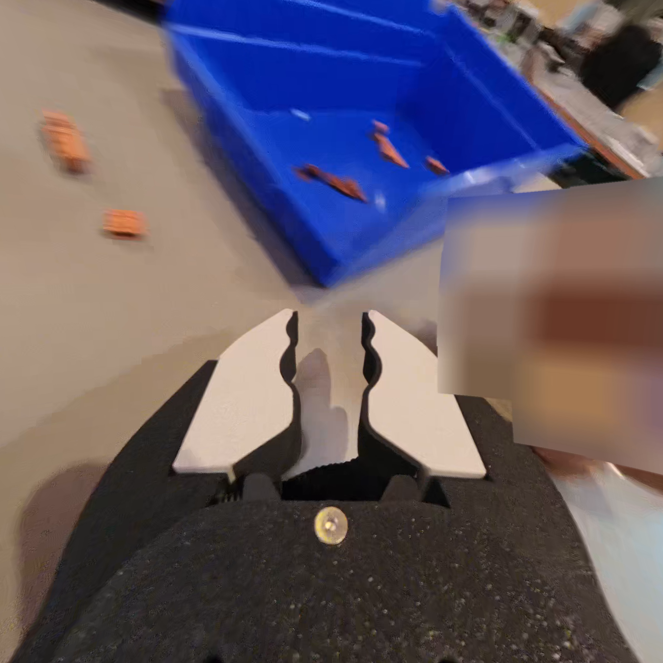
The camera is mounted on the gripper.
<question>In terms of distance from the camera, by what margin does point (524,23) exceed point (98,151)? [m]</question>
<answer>1.199</answer>
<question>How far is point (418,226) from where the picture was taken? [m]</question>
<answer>0.171</answer>
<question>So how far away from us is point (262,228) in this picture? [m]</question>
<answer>0.210</answer>
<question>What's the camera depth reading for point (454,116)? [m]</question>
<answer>0.323</answer>
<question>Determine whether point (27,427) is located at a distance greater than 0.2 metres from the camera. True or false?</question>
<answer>false</answer>
